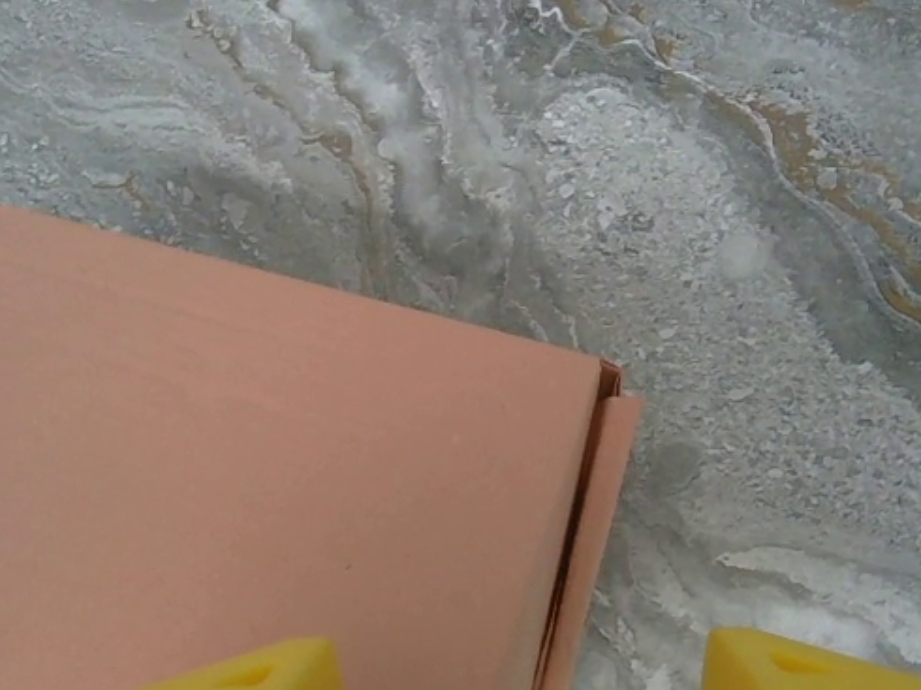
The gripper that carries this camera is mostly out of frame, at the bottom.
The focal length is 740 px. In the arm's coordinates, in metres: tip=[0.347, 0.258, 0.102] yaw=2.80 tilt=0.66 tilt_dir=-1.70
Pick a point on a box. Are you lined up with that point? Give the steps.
Box: at (187, 459)
Where the gripper would land if lowered straight down: (534, 653)
Gap right in the picture ≈ -0.056 m
Gap up in the picture ≈ 0.029 m
Picture right, in the arm's axes = (cos(yaw), sin(yaw)) = (cos(2.80), sin(2.80)) = (-0.942, 0.335)
Picture up, in the arm's axes = (-sin(yaw), cos(yaw)) = (-0.335, -0.942)
Move = gap right · picture right + gap up · picture up = -0.056 · (-0.942, 0.335) + 0.029 · (-0.335, -0.942) = (0.043, -0.046) m
Goal = tip + move = (0.347, 0.258) + (0.043, -0.046) = (0.390, 0.212) m
Distance to move = √(0.043² + (-0.046)²) = 0.063 m
Lined up (within 0.02 m)? 0.063 ≥ 0.02, so no
